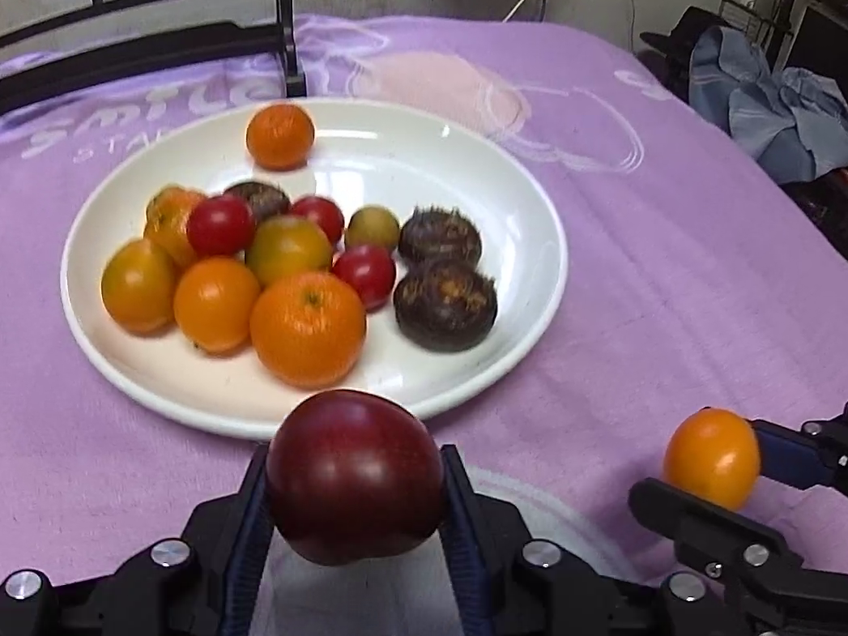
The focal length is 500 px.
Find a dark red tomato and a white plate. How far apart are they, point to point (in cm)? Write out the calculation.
Dark red tomato: at (354, 475), depth ~ 9.2 cm
White plate: at (512, 194), depth ~ 27.0 cm
Gap across the image ~ 14.2 cm
Depth gap = 27.0 - 9.2 = 17.8 cm
Total distance = sqrt(gap across the image**2 + depth gap**2) = sqrt(14.2**2 + 17.8**2) = 22.8 cm
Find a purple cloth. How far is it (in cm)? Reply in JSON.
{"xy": [686, 291], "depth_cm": 25.5}
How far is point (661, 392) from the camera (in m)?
0.213
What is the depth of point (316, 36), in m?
0.481
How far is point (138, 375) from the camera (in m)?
0.188
